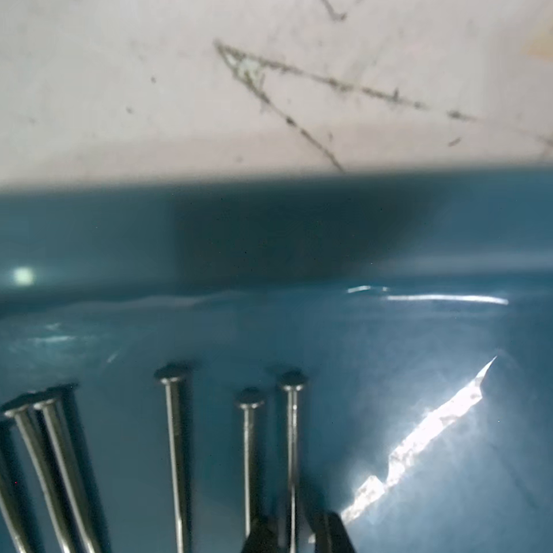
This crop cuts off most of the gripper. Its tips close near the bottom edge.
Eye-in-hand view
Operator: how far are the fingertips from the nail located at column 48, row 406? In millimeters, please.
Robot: 65
